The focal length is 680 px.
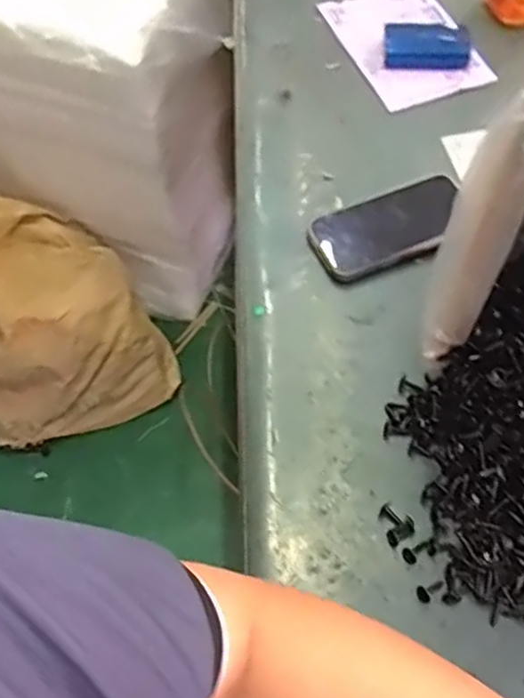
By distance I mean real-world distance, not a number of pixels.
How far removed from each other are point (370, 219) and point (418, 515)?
294 millimetres

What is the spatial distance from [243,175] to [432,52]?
252 mm

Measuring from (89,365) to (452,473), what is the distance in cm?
90.8

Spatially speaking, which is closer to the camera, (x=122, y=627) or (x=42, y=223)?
(x=122, y=627)

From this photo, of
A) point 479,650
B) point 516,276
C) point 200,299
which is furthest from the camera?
point 200,299

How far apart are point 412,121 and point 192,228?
29.19 inches

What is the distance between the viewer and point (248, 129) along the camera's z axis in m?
0.745

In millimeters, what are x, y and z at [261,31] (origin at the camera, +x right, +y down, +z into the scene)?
(3, -347, 821)

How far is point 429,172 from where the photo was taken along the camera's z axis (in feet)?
2.215

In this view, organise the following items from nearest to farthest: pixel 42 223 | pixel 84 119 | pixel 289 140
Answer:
pixel 289 140 < pixel 84 119 < pixel 42 223

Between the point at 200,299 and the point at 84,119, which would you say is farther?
the point at 200,299

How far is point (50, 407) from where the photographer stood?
4.270 ft

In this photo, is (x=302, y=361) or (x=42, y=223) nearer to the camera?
(x=302, y=361)

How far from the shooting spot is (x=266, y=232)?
2.150 feet

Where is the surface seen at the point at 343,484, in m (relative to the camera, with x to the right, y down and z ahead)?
(0.063, 0.106, 0.512)

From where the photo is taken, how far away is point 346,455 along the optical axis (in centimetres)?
52.9

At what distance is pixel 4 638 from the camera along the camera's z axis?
180mm

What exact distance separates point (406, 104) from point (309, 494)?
452 mm

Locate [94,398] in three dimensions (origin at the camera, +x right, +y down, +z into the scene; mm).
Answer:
(-322, 103, 1349)

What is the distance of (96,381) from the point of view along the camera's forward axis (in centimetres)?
132.3

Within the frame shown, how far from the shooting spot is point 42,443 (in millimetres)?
1375

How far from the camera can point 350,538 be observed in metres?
0.486

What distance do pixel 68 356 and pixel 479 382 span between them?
89.8 centimetres
